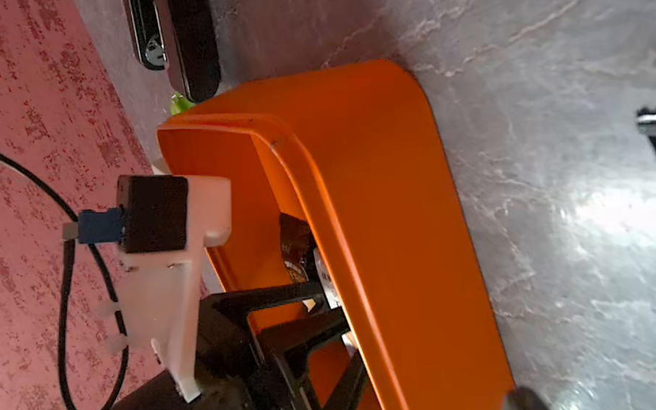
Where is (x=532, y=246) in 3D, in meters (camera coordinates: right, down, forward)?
(0.072, 0.013, 0.170)

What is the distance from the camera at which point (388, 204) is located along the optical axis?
0.17 meters

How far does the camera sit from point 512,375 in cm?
21.8

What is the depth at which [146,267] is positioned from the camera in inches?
8.75

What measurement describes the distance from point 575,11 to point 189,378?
0.20m

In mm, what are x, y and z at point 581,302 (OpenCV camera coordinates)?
(85, 30, 164)

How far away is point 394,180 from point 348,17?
0.07 metres

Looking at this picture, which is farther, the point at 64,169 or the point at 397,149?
the point at 64,169

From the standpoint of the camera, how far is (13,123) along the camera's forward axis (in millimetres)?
723

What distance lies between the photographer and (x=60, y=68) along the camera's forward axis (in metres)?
0.74

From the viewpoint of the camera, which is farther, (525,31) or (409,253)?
(409,253)

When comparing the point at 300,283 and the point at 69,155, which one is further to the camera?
the point at 69,155

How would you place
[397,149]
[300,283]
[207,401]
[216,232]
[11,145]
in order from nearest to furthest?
[207,401]
[397,149]
[216,232]
[300,283]
[11,145]

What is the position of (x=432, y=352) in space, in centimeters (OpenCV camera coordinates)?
(4.0, 5.0, 18.8)

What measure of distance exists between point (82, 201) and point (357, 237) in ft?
2.37

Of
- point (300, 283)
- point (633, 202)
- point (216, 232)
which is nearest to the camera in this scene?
point (633, 202)

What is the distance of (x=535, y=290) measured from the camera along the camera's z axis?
18.0 centimetres

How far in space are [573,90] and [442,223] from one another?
2.84 inches

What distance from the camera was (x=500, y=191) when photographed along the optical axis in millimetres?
170

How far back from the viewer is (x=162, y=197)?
223 mm

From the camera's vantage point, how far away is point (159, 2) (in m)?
0.30

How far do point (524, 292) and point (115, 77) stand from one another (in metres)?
0.64

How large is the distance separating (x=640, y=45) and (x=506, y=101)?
45 millimetres
